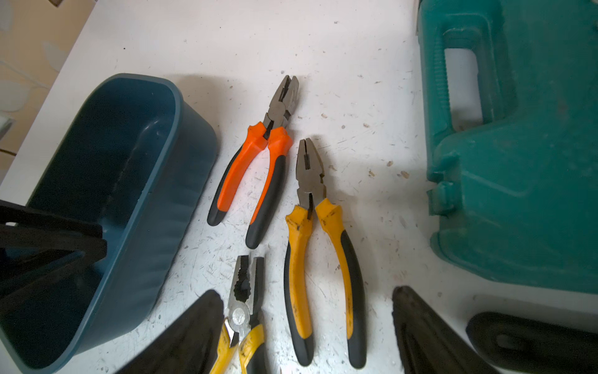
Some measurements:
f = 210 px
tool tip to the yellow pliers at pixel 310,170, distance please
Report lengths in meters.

0.107

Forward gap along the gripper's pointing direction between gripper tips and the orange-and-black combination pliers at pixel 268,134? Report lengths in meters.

0.152

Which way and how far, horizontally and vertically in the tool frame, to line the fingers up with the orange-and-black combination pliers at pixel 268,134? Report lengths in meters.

left by 0.037, up by 0.033

